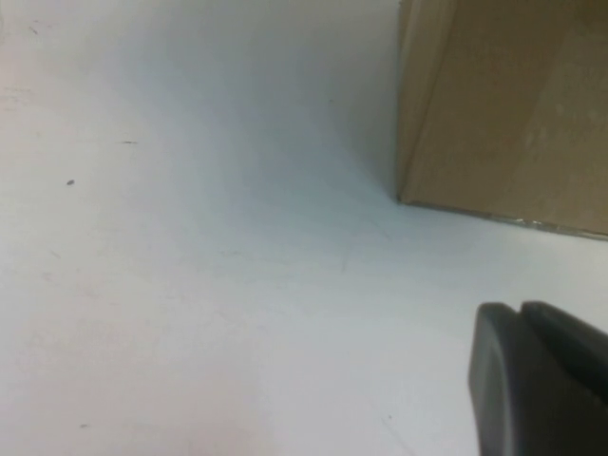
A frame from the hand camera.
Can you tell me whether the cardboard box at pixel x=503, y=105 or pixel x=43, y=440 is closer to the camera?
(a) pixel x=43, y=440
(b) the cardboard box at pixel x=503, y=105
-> (a)
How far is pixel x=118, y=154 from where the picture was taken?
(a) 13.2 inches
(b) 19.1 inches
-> (a)
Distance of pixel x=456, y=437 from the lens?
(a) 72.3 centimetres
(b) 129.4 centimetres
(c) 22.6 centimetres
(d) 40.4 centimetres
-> (c)
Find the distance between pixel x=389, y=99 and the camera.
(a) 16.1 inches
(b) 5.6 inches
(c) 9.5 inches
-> (a)
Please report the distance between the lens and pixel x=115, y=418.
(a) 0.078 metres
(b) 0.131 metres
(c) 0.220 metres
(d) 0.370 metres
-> (c)
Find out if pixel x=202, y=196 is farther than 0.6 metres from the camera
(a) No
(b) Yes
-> (a)
